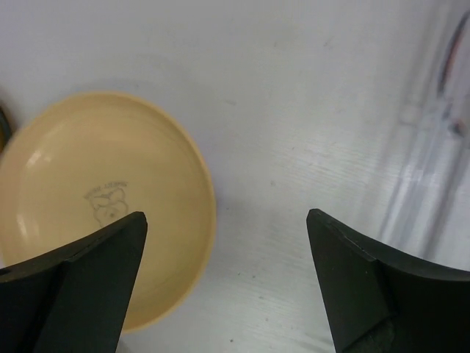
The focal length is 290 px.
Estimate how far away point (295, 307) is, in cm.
26.2
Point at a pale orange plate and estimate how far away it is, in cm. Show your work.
Position in the image: (103, 156)
Edge pixels: (8, 144), (209, 256)
Size in the image = √((209 - 8)² + (256 - 144)²) = 230 px
Real size ≈ 20.5 cm
Depth = focal length × real size / size in the image = 290 × 20.5 / 230 = 25.8 cm
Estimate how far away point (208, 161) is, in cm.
26.8
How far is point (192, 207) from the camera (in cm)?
26.4
